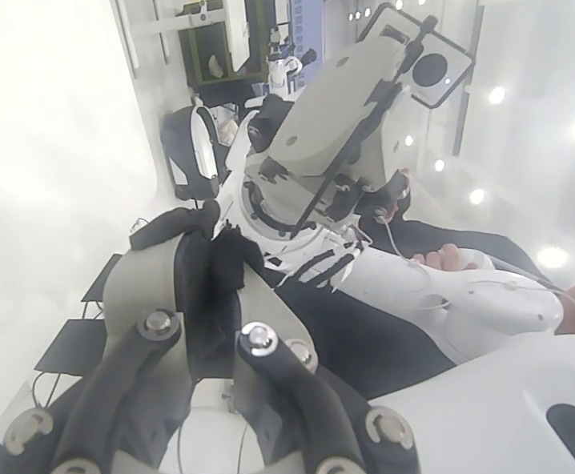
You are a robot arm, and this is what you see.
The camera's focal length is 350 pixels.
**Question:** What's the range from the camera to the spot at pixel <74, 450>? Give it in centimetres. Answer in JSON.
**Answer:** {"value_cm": 5.7}

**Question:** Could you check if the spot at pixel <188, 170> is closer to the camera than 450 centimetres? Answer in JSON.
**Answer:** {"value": true}

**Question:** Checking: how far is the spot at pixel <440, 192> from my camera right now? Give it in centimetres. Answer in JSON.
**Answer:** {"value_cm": 680.5}

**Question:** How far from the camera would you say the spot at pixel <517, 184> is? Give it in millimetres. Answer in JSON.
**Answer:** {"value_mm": 5917}

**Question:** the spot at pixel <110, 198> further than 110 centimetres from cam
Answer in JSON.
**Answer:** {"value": false}

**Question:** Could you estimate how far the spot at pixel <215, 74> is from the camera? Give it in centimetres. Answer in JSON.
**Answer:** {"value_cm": 304.3}

